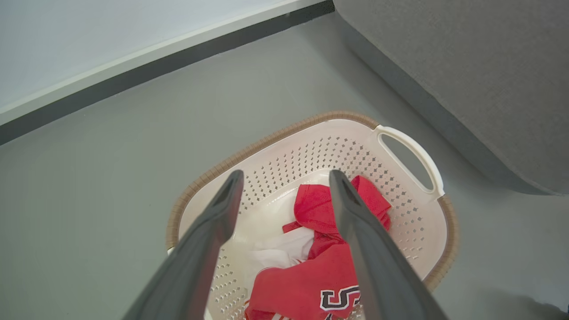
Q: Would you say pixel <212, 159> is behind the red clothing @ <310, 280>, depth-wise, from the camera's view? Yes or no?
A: yes
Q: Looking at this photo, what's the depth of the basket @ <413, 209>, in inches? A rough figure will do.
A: 12 in
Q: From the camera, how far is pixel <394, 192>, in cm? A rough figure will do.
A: 32 cm
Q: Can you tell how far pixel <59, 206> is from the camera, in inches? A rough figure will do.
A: 15 in
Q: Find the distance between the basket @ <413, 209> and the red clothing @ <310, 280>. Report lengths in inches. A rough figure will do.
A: 7 in
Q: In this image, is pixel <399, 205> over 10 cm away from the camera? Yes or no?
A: yes
